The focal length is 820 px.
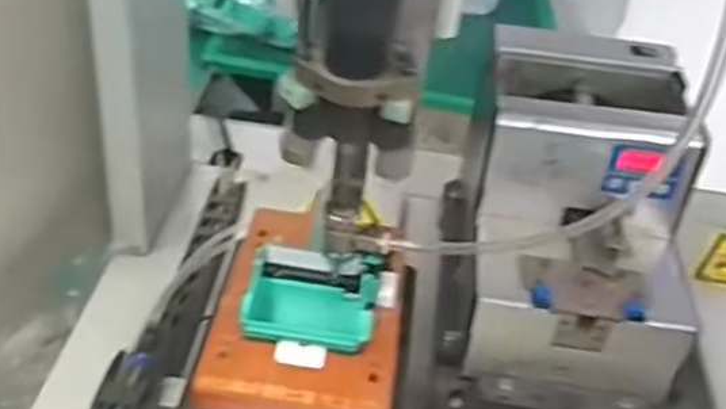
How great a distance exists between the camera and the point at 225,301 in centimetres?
46.7

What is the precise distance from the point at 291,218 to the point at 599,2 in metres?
0.90

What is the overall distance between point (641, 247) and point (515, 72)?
0.14m

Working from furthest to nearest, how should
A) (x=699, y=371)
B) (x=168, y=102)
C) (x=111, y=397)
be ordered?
1. (x=168, y=102)
2. (x=699, y=371)
3. (x=111, y=397)

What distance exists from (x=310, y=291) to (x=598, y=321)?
16.3 centimetres

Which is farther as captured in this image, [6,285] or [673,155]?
[6,285]

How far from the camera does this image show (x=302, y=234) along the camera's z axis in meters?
0.52

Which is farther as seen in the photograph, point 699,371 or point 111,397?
point 699,371

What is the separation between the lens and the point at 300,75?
1.290ft

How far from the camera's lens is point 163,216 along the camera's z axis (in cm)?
65.3

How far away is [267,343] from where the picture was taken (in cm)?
44.6

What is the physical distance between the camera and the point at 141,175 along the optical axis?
0.58 m

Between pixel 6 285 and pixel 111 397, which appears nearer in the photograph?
pixel 111 397

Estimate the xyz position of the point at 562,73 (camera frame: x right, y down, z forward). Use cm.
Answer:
(13.4, -8.9, 55.3)

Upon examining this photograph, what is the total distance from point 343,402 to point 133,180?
247mm

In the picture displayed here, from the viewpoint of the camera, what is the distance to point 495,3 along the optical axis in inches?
50.90

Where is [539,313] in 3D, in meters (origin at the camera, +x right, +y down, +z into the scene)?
(0.098, 0.060, 0.470)

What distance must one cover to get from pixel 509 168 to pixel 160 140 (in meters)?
0.28

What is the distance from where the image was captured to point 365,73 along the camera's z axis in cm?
38.4

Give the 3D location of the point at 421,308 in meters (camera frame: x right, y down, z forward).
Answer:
(0.039, 0.068, 0.561)

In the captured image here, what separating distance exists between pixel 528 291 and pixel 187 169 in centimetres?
34.2

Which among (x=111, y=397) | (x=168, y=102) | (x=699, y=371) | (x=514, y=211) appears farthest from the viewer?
(x=168, y=102)

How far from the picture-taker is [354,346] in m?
0.45
